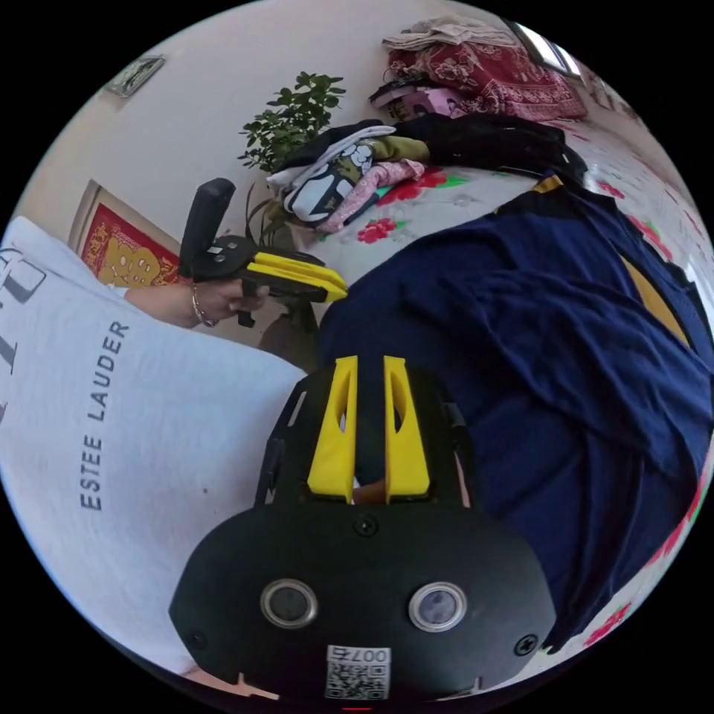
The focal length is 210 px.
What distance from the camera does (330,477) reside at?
6.2 centimetres

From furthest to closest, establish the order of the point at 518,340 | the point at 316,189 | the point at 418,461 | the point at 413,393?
1. the point at 316,189
2. the point at 518,340
3. the point at 413,393
4. the point at 418,461

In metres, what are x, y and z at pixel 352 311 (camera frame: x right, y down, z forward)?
(-0.004, -0.072, 0.287)

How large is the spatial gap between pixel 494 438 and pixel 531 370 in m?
0.069

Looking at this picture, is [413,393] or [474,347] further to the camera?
[474,347]

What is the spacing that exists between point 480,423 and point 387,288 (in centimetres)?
20.1

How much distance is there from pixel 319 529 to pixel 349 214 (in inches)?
20.24

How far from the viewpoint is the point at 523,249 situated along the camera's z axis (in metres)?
0.190

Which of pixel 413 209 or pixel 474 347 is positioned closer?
pixel 474 347

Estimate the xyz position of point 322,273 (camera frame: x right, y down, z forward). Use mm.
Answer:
(-33, -91, 201)

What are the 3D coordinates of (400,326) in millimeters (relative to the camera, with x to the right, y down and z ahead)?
(53, -43, 238)

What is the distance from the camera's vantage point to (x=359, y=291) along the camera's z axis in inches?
11.63

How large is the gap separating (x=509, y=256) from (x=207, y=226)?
0.339m

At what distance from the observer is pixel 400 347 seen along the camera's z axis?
22.7 centimetres

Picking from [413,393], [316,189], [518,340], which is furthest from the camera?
[316,189]

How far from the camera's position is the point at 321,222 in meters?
0.388

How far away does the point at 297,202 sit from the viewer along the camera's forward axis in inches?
13.45

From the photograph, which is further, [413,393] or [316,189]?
[316,189]

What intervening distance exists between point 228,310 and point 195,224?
0.106 metres

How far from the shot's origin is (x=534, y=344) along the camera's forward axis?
0.153m

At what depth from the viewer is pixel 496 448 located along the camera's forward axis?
141 millimetres

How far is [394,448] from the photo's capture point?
69mm

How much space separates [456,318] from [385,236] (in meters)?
0.234
